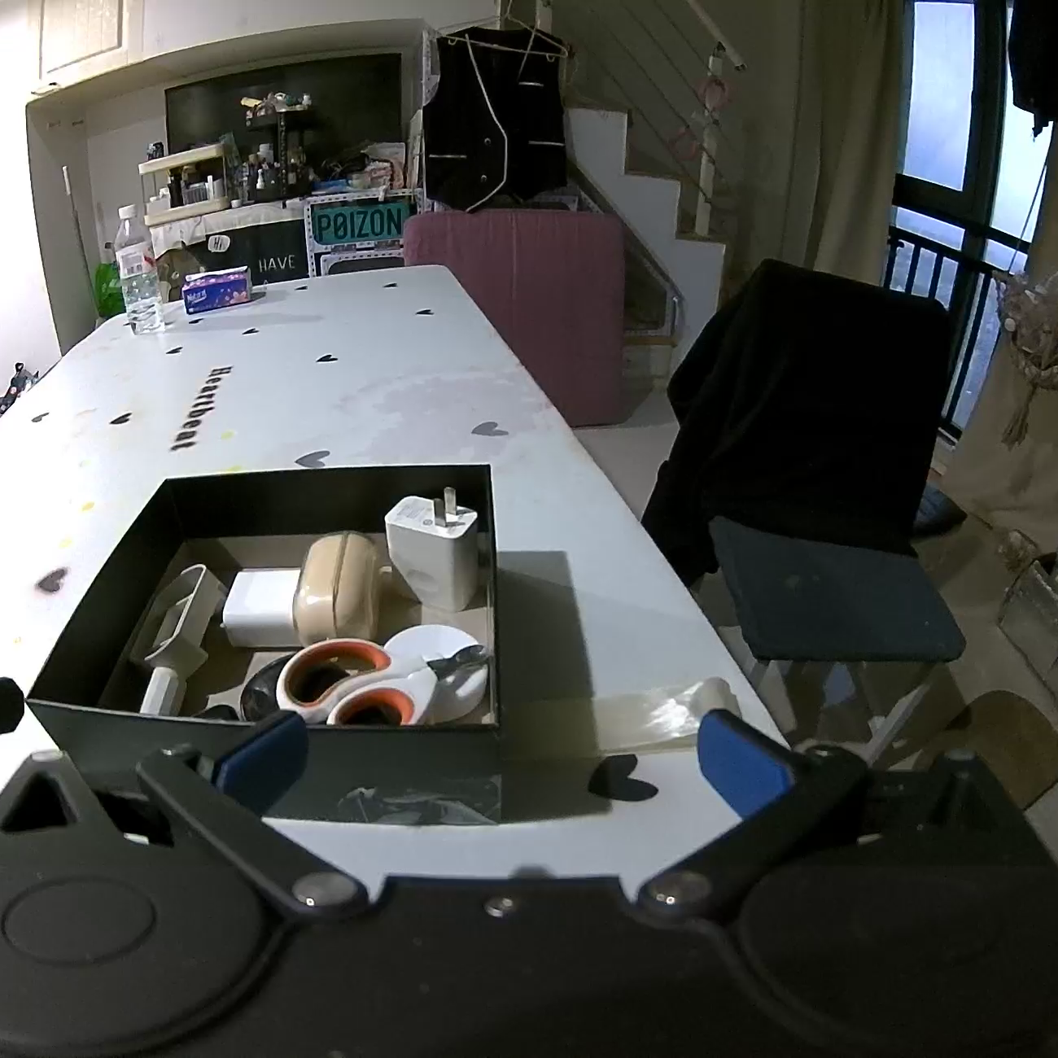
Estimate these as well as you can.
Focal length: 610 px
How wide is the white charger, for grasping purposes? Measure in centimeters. Roughly 4.8 cm
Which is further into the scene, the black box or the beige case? The beige case
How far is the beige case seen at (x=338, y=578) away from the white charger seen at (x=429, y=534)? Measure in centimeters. Roughly 5.0 cm
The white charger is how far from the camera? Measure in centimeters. Roughly 30.0 cm
